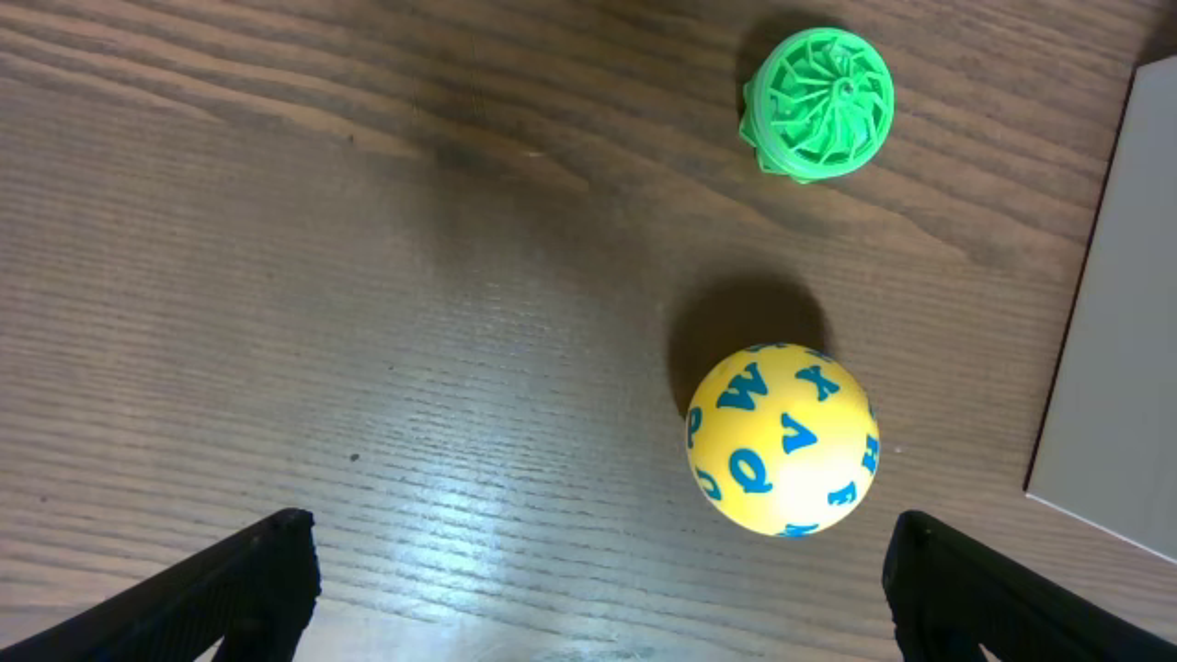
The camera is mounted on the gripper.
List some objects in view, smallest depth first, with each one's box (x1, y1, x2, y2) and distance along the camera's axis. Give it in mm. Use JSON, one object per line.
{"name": "yellow ball", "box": [686, 344, 879, 537], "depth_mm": 181}
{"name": "green plastic object", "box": [739, 28, 894, 184], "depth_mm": 206}

